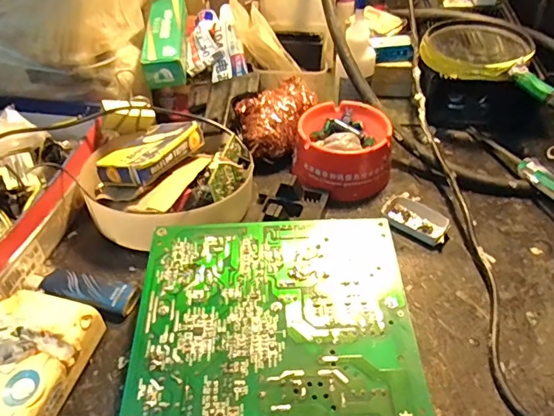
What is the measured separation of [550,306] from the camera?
322mm

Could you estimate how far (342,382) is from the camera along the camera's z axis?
24.4 cm

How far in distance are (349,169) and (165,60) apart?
187mm

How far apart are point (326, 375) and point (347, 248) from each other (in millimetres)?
84

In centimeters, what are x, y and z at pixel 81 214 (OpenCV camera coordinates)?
(-16.0, 0.6, 38.0)

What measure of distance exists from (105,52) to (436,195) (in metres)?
0.316

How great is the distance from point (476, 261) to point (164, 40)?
329 mm

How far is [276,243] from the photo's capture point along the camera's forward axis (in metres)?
0.305

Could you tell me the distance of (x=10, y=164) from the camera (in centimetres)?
36.2

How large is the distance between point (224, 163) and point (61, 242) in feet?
0.473

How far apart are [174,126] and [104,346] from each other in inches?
7.66

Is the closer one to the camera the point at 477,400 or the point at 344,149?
the point at 477,400

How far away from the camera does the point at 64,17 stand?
1.237 ft

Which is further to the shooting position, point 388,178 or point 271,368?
point 388,178

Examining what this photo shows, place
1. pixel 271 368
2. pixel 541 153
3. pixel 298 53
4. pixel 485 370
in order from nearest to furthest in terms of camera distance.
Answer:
pixel 271 368, pixel 485 370, pixel 541 153, pixel 298 53

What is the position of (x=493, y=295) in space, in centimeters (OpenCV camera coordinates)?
(14.7, 5.9, 32.5)

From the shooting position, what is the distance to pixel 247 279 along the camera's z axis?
0.287 metres

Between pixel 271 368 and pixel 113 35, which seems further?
pixel 113 35

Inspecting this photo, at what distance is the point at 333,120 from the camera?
16.56 inches

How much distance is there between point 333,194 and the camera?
39.5cm

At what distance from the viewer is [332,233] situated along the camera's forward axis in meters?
0.310

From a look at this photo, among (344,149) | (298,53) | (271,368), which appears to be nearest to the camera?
(271,368)

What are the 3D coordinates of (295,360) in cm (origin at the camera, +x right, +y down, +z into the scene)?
(1.0, 8.2, 25.3)
